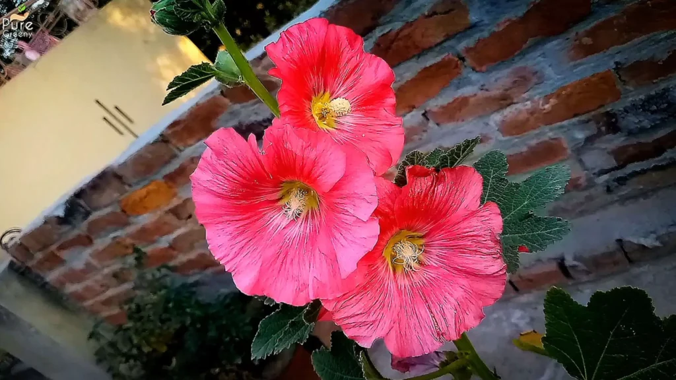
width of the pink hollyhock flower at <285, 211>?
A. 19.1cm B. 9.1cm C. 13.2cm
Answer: B.
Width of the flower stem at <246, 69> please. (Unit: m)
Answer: 0.007m.
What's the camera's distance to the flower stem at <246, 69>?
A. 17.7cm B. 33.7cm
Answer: B.
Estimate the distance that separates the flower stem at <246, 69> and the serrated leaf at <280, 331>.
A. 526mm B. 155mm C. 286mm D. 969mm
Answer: B.
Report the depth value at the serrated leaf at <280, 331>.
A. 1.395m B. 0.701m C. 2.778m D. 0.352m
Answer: D.
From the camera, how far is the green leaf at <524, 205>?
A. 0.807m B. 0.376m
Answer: B.
